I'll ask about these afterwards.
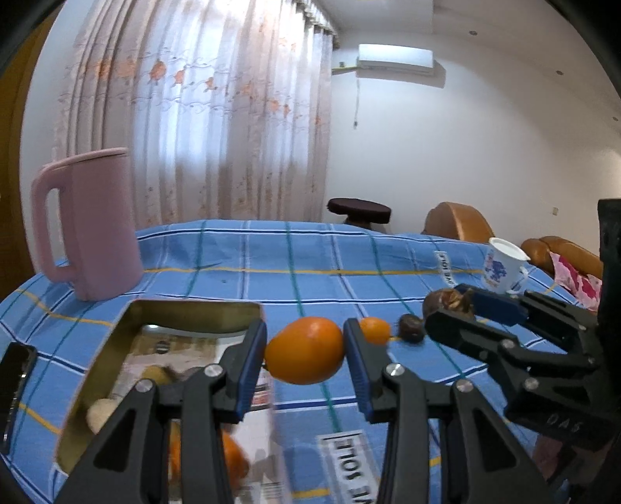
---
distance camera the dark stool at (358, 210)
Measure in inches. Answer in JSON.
{"result_in": 80.9}
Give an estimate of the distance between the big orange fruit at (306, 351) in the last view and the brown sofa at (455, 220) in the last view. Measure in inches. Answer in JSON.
{"result_in": 58.6}
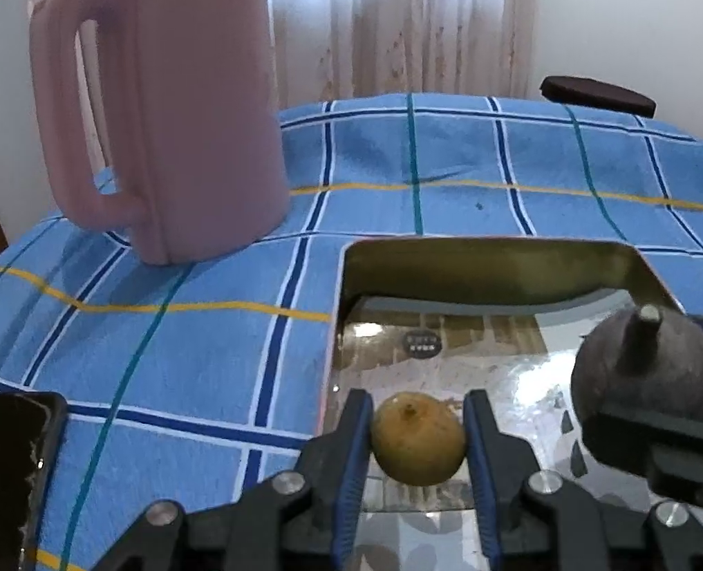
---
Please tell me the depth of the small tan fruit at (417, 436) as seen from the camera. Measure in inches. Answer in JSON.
{"result_in": 4.0}
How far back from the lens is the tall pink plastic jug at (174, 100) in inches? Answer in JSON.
{"result_in": 8.8}
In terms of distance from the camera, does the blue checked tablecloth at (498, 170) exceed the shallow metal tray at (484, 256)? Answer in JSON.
{"result": true}
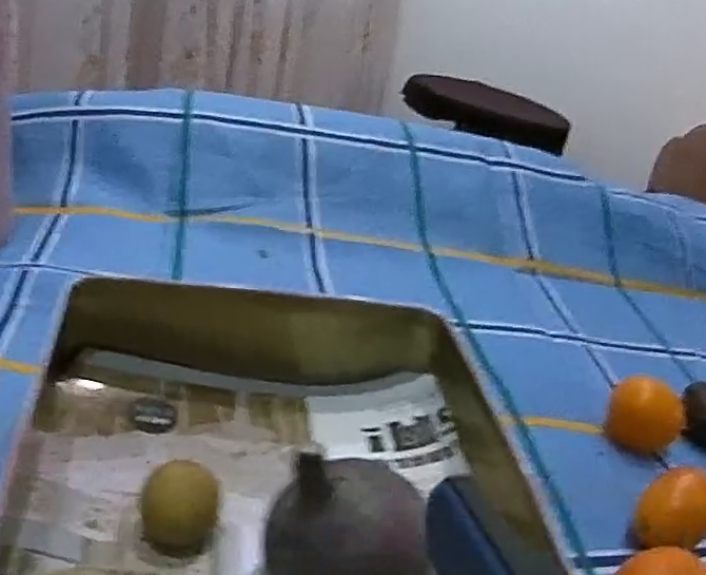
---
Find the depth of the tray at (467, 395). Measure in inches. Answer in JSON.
{"result_in": 9.1}
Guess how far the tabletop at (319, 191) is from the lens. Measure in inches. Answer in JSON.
{"result_in": 16.4}
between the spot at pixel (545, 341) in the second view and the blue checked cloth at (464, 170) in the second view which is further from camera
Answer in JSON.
{"result": "blue checked cloth at (464, 170) in the second view"}
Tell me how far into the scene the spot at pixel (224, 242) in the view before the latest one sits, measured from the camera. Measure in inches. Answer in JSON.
{"result_in": 11.2}
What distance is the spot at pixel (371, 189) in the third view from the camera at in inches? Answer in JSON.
{"result_in": 16.7}
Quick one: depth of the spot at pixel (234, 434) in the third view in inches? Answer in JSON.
{"result_in": 9.3}
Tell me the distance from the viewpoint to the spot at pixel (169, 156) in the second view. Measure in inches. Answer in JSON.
{"result_in": 9.5}
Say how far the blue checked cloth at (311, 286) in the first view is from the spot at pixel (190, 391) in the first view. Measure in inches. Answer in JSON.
{"result_in": 11.7}
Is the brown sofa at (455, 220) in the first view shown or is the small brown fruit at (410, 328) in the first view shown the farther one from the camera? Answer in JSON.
{"result": "brown sofa"}
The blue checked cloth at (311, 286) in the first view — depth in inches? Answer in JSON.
{"result_in": 14.0}
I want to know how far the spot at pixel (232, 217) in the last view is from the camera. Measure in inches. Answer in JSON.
{"result_in": 15.3}
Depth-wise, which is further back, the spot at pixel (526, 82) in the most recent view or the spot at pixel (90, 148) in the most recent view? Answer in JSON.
{"result": "spot at pixel (526, 82) in the most recent view"}
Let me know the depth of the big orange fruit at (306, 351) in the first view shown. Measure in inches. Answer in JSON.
{"result_in": 3.9}
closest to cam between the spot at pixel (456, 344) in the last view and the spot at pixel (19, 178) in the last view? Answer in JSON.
{"result": "spot at pixel (456, 344) in the last view"}
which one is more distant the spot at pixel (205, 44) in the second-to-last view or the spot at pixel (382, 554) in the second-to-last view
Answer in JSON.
{"result": "spot at pixel (205, 44) in the second-to-last view"}
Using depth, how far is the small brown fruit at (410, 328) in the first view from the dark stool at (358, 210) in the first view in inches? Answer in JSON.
{"result_in": 74.2}
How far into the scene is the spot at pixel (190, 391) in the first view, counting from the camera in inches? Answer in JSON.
{"result_in": 2.4}
